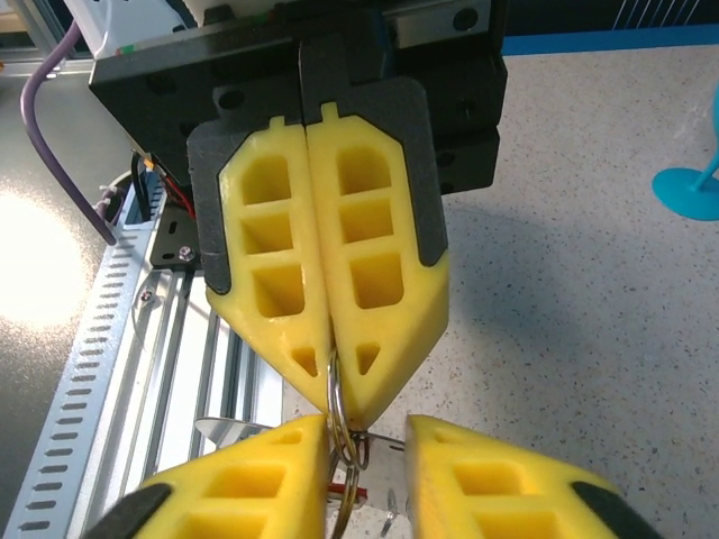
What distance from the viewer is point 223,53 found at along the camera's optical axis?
9.9 centimetres

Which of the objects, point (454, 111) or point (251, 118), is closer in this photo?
point (251, 118)

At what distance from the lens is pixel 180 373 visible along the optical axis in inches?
13.32

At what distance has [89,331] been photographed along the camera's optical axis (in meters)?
0.362

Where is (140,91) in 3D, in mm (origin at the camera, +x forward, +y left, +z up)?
(104, 53, 44)

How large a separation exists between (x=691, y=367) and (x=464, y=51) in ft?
1.109

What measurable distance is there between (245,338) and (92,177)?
1.607 feet

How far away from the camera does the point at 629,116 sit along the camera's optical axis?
520 mm

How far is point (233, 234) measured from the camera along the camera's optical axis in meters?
0.092

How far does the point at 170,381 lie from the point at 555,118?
1.635 feet

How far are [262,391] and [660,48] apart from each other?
69.6cm

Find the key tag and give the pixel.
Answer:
(338, 490)

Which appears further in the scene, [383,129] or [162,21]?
[162,21]

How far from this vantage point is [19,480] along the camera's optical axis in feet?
0.972

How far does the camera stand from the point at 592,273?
1.264ft

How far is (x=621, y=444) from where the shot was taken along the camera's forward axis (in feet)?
0.983

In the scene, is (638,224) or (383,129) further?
(638,224)

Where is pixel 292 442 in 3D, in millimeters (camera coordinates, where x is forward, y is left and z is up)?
(79, 12, -30)
